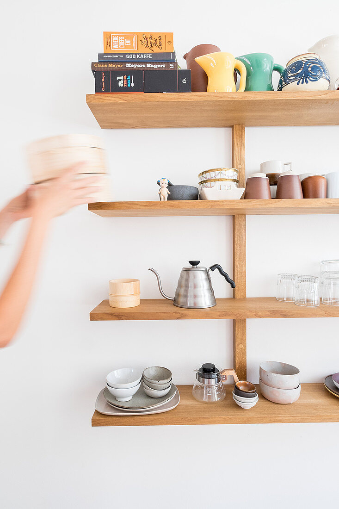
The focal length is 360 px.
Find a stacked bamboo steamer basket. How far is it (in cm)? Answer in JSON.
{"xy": [67, 157], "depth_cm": 83.3}
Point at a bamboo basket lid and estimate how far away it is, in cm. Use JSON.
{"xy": [64, 142], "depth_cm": 82.7}
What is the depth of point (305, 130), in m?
1.42
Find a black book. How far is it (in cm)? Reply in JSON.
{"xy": [143, 81], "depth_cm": 118.4}
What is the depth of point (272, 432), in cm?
148.7
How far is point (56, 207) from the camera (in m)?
0.83
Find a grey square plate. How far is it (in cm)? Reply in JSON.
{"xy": [139, 400], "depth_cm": 130.3}
